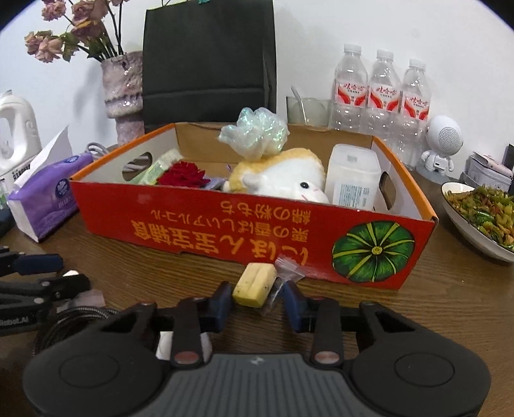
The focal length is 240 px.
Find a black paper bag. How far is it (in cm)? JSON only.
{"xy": [209, 58], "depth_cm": 32.5}
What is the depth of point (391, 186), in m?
0.223
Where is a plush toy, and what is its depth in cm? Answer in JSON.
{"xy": [293, 174], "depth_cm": 17.7}
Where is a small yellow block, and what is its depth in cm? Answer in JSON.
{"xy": [254, 285], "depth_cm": 15.7}
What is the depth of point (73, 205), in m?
0.263
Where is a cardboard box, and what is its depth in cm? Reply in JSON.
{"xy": [240, 227], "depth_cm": 16.6}
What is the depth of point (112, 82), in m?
0.371
